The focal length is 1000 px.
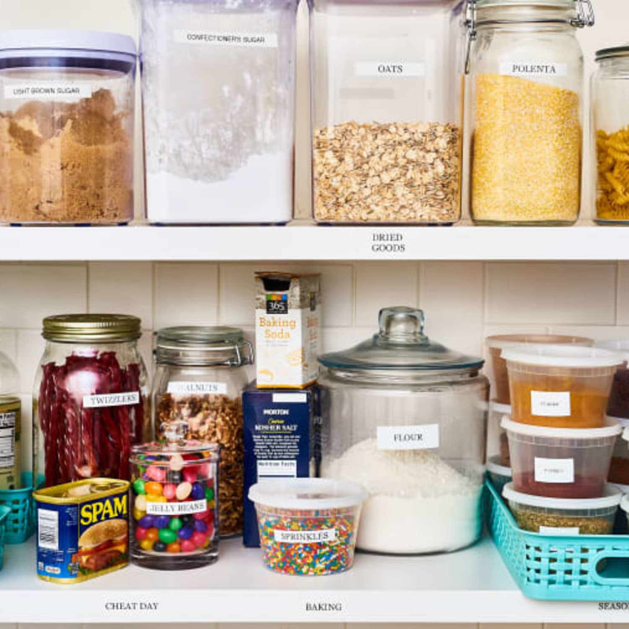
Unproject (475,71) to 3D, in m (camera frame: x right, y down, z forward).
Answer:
(0.20, -0.30, 1.23)

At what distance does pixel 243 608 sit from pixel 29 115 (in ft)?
2.07

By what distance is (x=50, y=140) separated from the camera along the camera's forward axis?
3.83ft

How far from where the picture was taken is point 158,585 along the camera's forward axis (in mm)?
1191

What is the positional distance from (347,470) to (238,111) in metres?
0.48

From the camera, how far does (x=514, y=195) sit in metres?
1.18

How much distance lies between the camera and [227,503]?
137 cm

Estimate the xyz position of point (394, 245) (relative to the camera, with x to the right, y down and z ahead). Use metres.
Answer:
(0.09, -0.08, 1.17)

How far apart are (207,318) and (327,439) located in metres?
0.30

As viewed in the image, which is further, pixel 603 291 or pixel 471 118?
pixel 603 291

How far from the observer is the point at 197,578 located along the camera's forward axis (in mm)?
1224

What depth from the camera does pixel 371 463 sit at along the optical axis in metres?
1.29

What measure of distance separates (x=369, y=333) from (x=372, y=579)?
1.42ft

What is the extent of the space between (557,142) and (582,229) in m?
0.11

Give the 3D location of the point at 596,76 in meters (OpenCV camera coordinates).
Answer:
(0.36, -0.31, 1.29)

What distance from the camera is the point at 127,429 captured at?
52.6 inches

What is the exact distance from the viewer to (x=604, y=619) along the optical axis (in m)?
1.17

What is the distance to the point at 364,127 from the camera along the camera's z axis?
118 cm

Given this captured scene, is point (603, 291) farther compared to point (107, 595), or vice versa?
point (603, 291)

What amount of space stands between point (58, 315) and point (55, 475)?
273 mm
